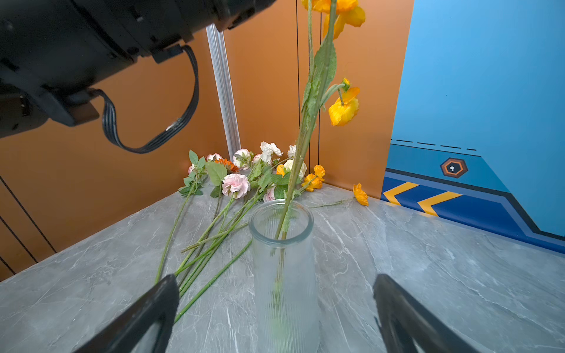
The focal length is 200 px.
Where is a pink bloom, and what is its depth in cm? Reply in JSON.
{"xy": [236, 186], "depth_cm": 54.4}
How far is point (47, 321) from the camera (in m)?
0.338
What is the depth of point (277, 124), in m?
0.728
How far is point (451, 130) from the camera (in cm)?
43.1
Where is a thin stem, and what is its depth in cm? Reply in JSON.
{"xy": [246, 248], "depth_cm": 43.5}
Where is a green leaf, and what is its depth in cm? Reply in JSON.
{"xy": [216, 171], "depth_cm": 67.1}
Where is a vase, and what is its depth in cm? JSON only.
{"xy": [283, 259], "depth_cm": 18.8}
